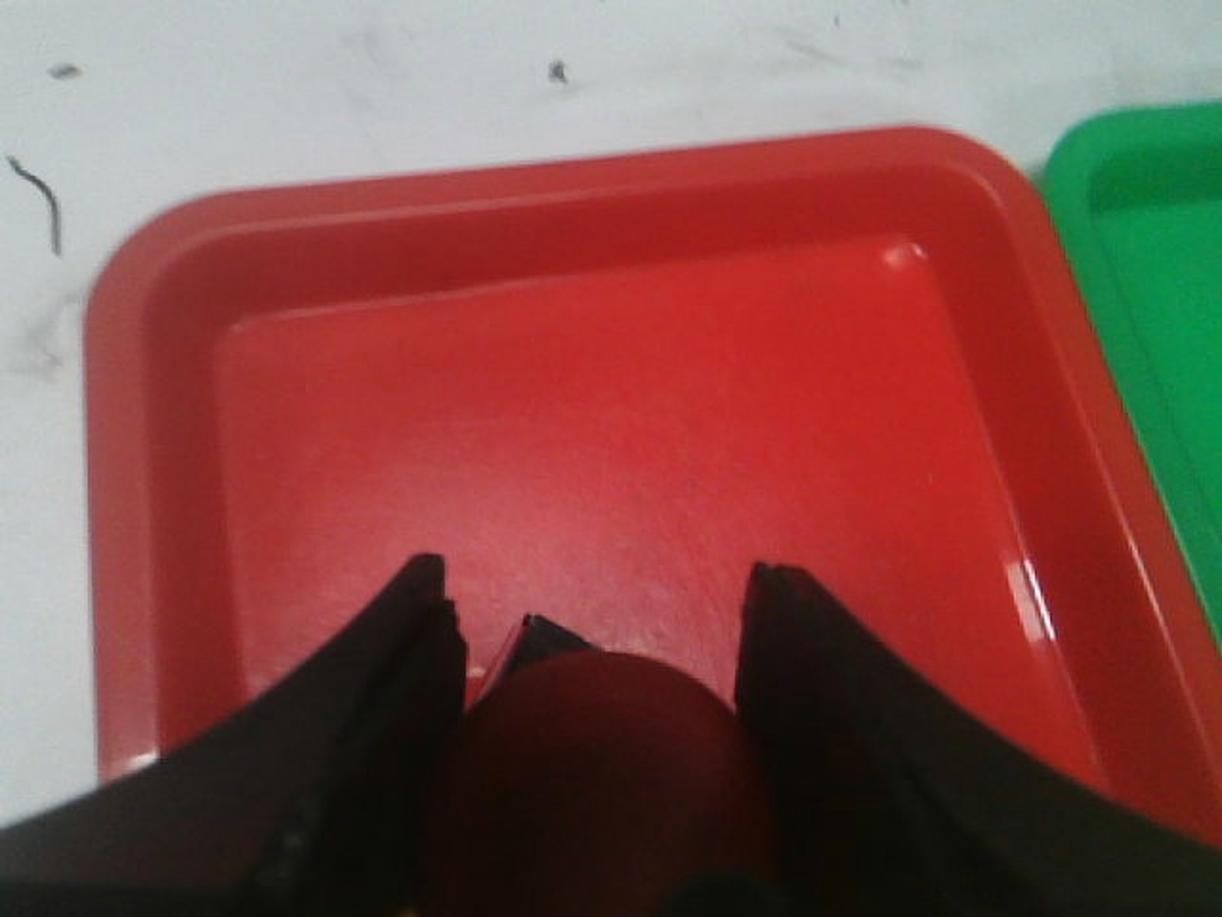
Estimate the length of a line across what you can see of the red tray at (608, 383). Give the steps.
Real span ≈ 26.8 cm
Edge pixels: (90, 427), (1151, 489)
Span in pixels = sqrt((1151 - 90)^2 + (489 - 427)^2) = 1063 px
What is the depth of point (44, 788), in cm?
21.9
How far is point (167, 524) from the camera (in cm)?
21.9
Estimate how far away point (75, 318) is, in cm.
25.6
